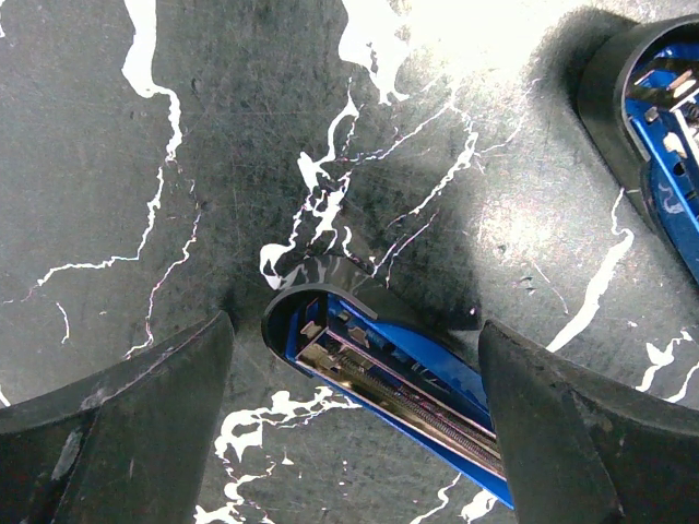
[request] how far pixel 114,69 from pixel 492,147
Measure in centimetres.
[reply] 9.8 centimetres
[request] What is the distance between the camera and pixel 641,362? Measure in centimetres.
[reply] 16.3 centimetres
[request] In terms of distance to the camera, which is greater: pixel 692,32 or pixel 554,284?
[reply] pixel 554,284
